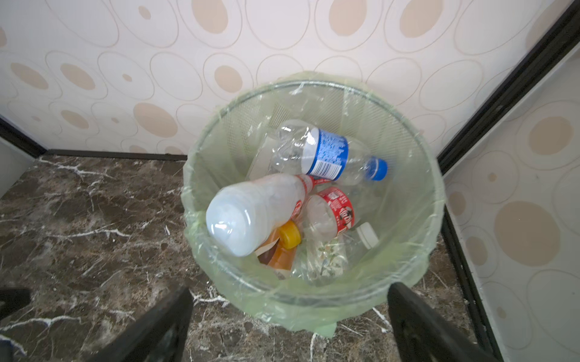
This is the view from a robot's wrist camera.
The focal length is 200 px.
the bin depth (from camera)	29.1 centimetres
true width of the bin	26.0 centimetres
